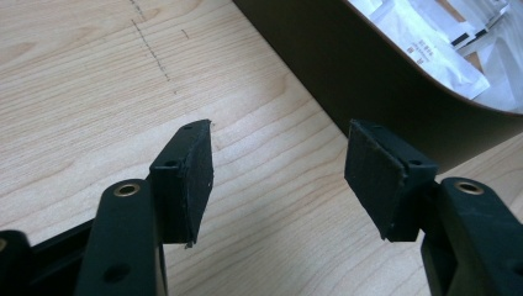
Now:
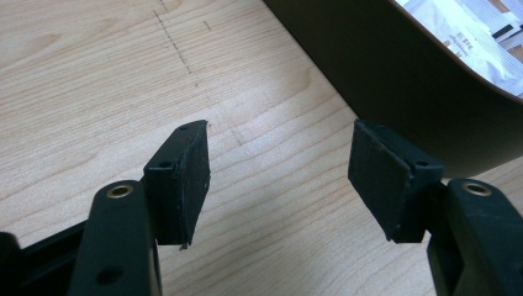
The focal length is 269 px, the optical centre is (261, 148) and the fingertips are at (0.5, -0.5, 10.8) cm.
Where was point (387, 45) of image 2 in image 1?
[355, 52]
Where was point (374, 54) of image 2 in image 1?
[344, 61]
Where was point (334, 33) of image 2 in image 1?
[307, 41]
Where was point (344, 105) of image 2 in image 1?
[319, 109]
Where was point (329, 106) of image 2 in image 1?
[305, 111]
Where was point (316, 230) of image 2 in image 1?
[294, 230]
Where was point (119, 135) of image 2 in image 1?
[96, 142]
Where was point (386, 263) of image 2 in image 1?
[361, 259]
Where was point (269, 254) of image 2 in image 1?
[248, 255]
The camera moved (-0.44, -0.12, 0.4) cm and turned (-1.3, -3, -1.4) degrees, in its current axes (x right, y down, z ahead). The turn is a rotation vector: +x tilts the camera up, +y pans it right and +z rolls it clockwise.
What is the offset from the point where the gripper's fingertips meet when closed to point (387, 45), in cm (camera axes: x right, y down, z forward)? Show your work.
Match in image 1: (355, 52)
Lens distortion: small
Corrected for the turn = (355, 52) rotated by (1.3, 3, 1.4) degrees = (374, 46)
Disparity in x = 374 − 387 = -13 px
Pixels from centre = 374 − 261 = 113 px
Depth = (focal length × move right − pixels from centre × move ahead) / disparity = (269 × (-0.44) − 113 × 0.4) / (-13) = (-118.36 − 45.2) / (-13) = -163.56 / (-13) = 12.6 cm
Right of the camera = (x − centre x) × depth / focal length = (387 − 261) × 12.6 / 269 = 5.9 cm
Down from the camera = (y − centre y) × depth / focal length = (45 − 148) × 12.6 / 269 = -4.8 cm
Offset = (right, down, depth) − fingertips = (5.9, -4.8, 12.6) − (0.5, -0.5, 10.8) = (5.4, -4.3, 1.8) cm
Between the fingers? no
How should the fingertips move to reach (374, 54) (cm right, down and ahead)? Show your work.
Match in image 1: (344, 61)
Lens distortion: small, but the parallax is too slight for a reliable depth
Estimated depth ≈ 12.8 cm
Right of the camera = (x − centre x) × depth / focal length = (374 − 261) × 12.8 / 269 = 5.4 cm
Down from the camera = (y − centre y) × depth / focal length = (54 − 148) × 12.8 / 269 = -4.5 cm
Offset = (right, down, depth) − fingertips = (5.4, -4.5, 12.8) − (0.5, -0.5, 10.8) = (4.9, -4.0, 2.0) cm
Between the fingers? no
